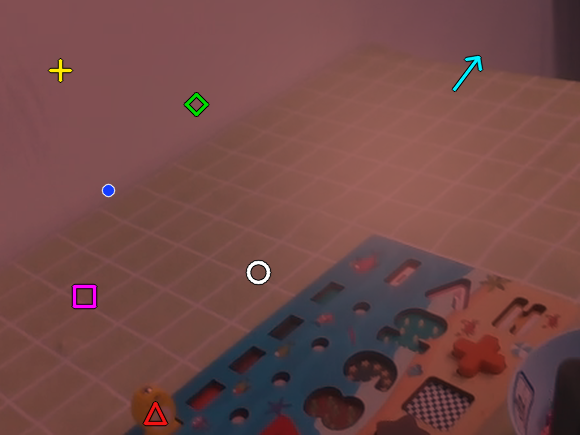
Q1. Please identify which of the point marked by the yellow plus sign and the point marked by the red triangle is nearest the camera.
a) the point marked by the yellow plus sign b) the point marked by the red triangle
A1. b) the point marked by the red triangle

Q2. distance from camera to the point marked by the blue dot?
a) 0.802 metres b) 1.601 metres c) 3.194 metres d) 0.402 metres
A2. a) 0.802 metres

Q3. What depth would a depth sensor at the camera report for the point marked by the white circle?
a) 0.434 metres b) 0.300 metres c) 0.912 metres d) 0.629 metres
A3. d) 0.629 metres

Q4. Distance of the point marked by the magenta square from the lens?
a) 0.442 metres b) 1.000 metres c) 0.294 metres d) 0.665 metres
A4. d) 0.665 metres

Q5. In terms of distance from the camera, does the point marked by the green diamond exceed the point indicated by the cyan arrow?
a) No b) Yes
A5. a) No

